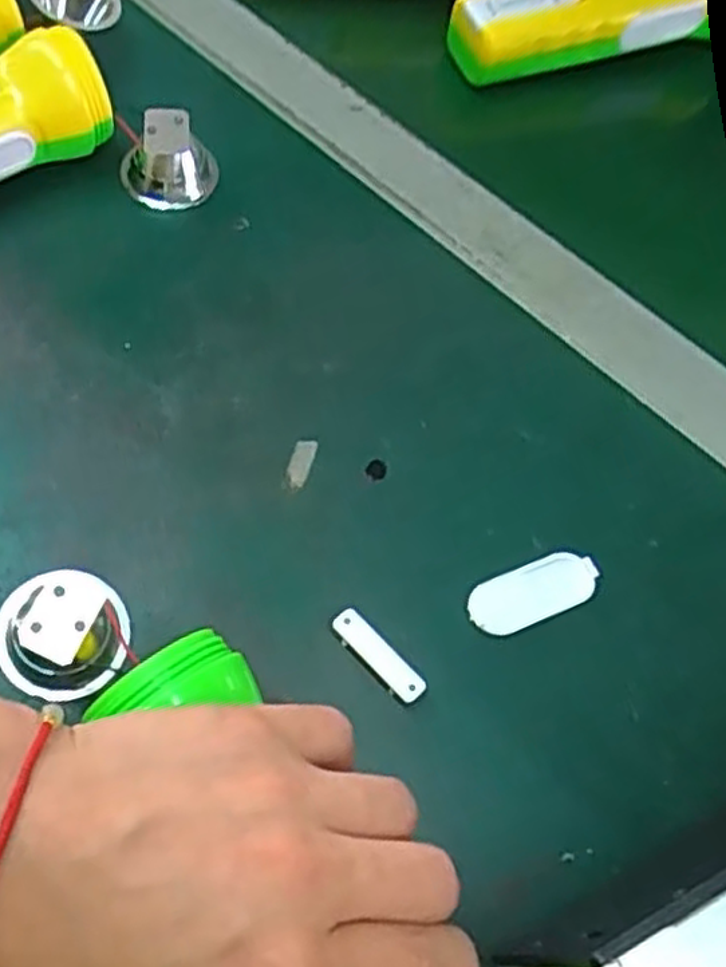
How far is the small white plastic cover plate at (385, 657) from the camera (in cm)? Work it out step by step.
Edges: (337, 615), (419, 699)
Real span ≈ 4.1 cm
Apparent span = √((419 - 337)² + (699 - 615)²) = 117 px
Focal length ≈ 880 px
Depth = focal length × real span / apparent span = 880 × 4.1 / 117 = 30.8 cm
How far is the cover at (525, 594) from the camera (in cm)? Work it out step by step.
Edges: (470, 622), (597, 568)
Real span ≈ 5.1 cm
Apparent span = √((597 - 470)² + (622 - 568)²) = 138 px
Depth = focal length × real span / apparent span = 880 × 5.1 / 138 = 32.5 cm
